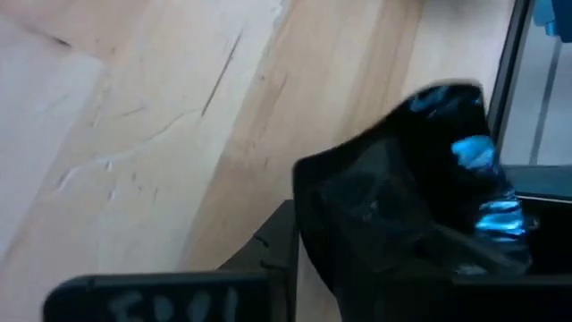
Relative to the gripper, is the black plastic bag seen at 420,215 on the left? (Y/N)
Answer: N
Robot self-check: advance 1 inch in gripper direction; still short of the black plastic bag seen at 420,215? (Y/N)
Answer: N
